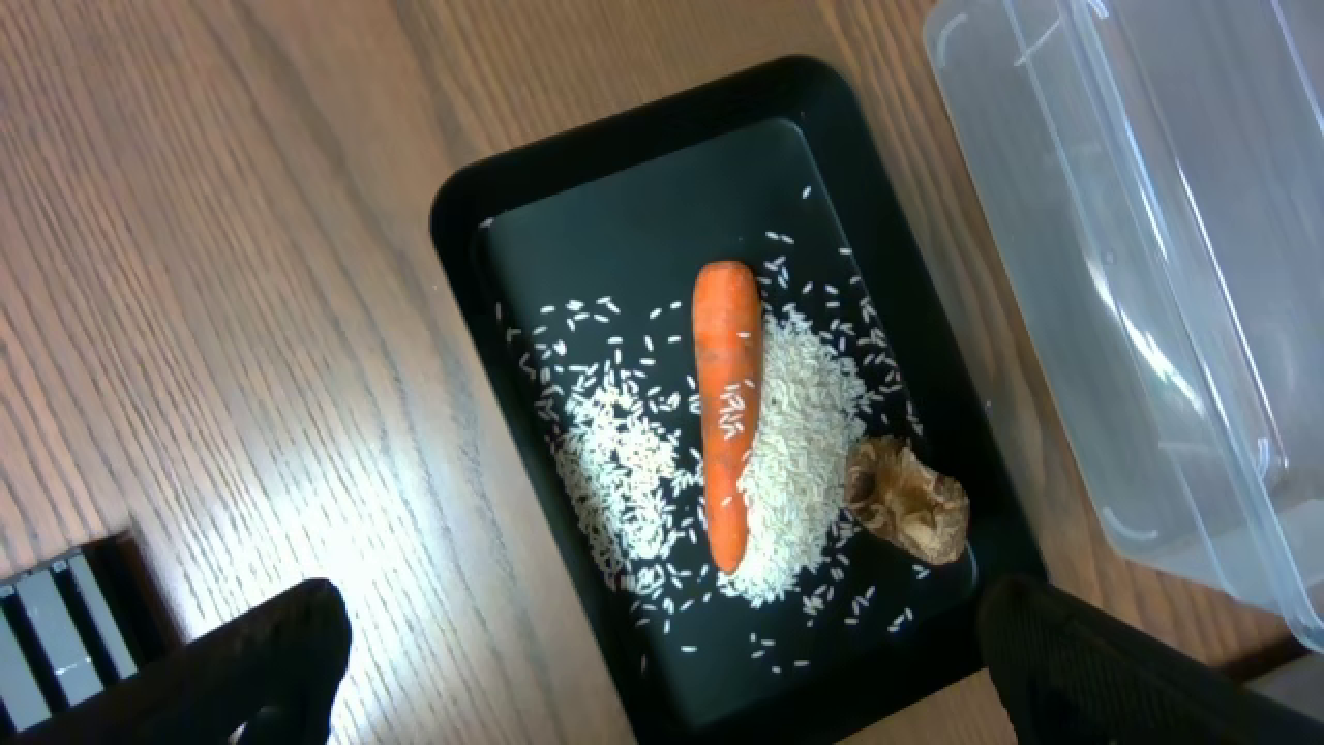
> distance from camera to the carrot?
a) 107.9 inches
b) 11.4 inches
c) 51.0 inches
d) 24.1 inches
b)
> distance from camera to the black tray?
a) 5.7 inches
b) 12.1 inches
b)
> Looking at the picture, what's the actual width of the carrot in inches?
1.0 inches
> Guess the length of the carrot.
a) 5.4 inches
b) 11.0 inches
a)
